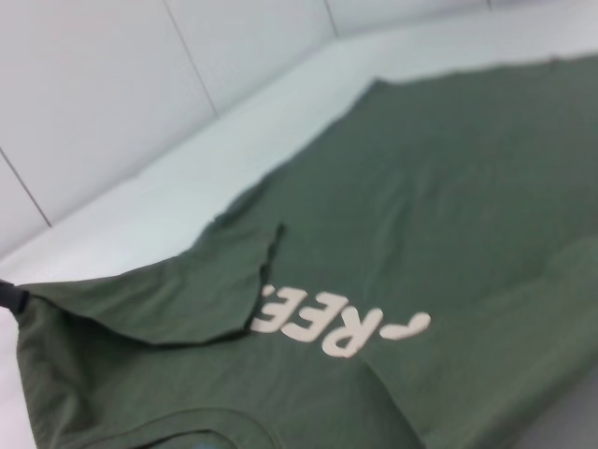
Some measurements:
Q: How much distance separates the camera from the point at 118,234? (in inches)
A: 30.8 in
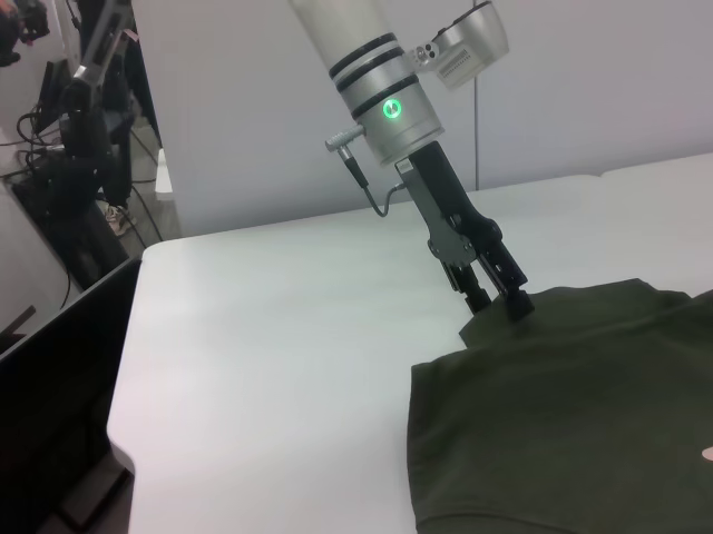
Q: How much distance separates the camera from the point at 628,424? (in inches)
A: 17.1 in
